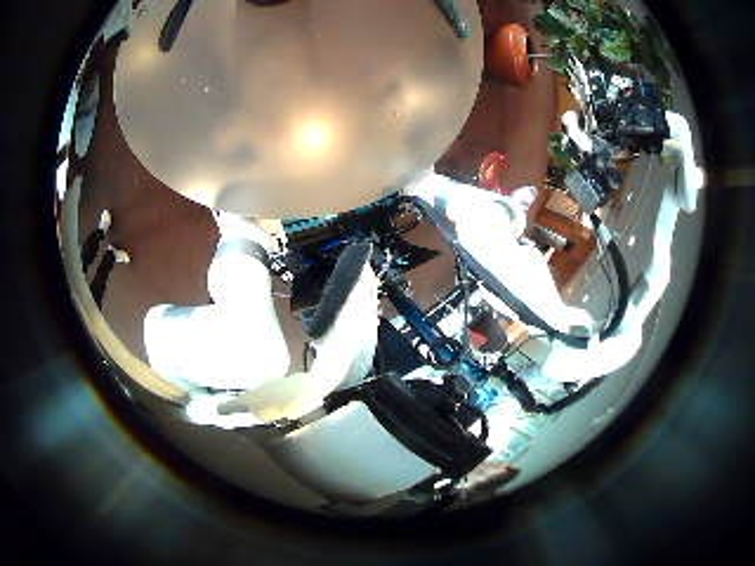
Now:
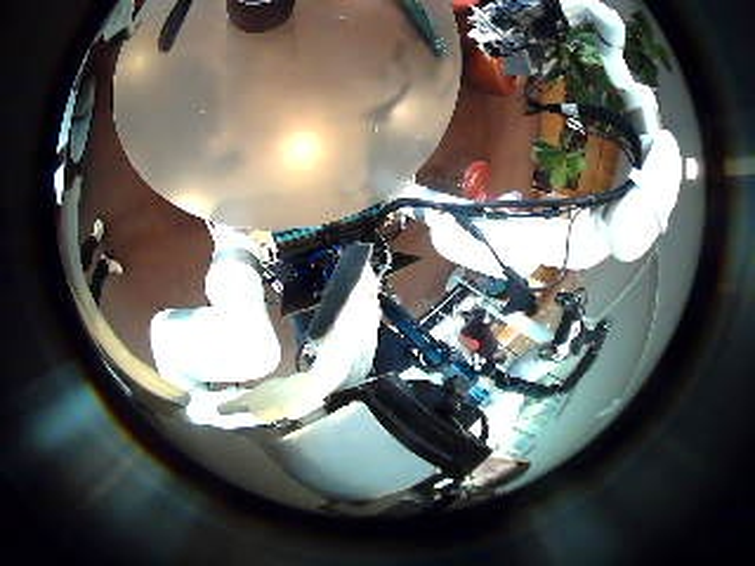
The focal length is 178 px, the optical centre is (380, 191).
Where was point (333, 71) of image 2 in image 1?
[349, 51]
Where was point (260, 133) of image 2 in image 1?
[269, 116]
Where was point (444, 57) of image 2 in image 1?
[466, 38]
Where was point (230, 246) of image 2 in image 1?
[235, 236]
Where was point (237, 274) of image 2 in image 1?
[240, 269]
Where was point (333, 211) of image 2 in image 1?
[347, 200]
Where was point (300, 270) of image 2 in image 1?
[312, 260]
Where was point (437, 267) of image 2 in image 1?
[452, 258]
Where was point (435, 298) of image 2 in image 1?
[444, 290]
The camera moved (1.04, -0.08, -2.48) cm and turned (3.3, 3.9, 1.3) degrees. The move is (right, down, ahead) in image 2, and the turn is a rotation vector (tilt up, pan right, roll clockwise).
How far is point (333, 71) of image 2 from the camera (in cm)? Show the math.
In image 1: (349, 51)
Lens distortion: too large to triangulate
Depth ≈ 29.3 cm
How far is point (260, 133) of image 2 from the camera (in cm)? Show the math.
In image 1: (269, 116)
Lens distortion: too large to triangulate
Depth ≈ 25.8 cm
